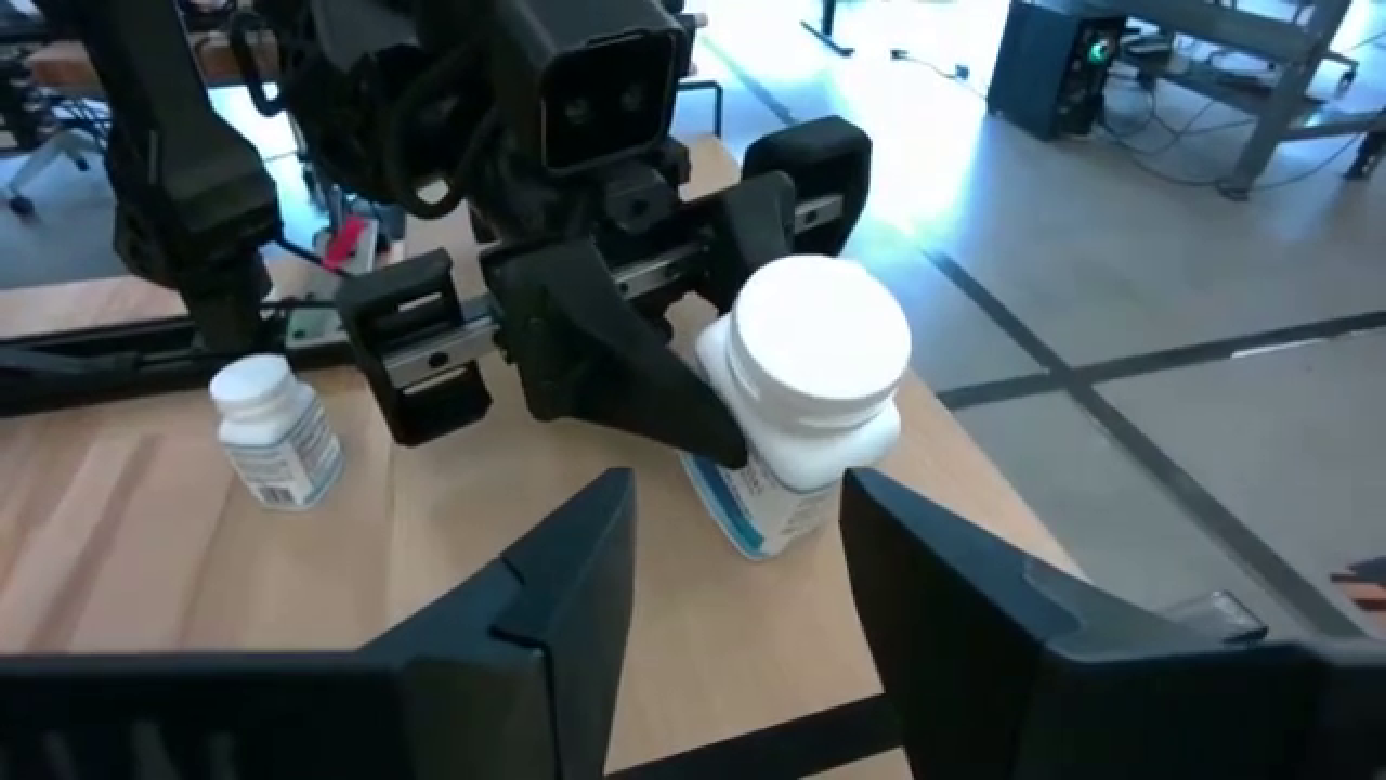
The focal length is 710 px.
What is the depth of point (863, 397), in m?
0.148
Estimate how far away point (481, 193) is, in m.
0.257
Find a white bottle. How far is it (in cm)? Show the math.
Position in the image: (276, 436)
Endpoints: (240, 361), (313, 506)
Size in the image = √((313 − 240)² + (506 − 361)²) = 162 px
True size ≈ 9.1 cm
Depth = focal length × true size / size in the image = 710 × 9.1 / 162 = 39.9 cm
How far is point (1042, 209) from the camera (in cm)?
256.5
